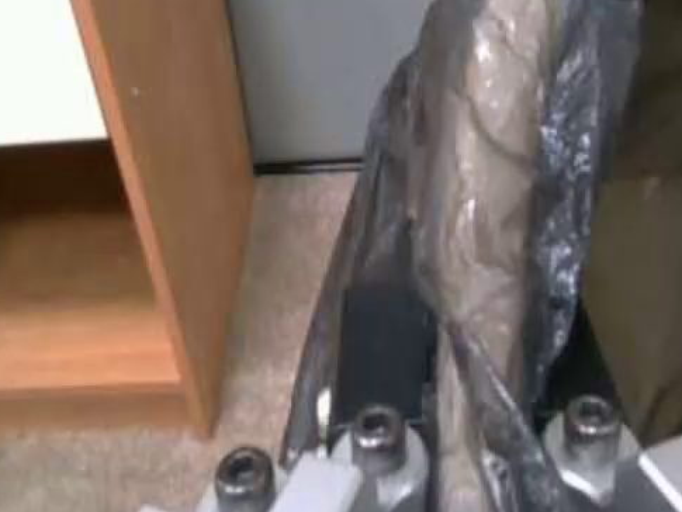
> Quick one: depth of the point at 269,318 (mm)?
It's about 793 millimetres away.
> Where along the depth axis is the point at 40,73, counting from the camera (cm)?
Close to 48.3 centimetres.
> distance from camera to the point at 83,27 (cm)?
Around 46.3 centimetres.
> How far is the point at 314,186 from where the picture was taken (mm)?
I'd say 919 millimetres.
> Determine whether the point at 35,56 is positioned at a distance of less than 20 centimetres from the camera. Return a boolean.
False
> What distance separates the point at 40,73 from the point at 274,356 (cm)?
About 35.3 centimetres apart.
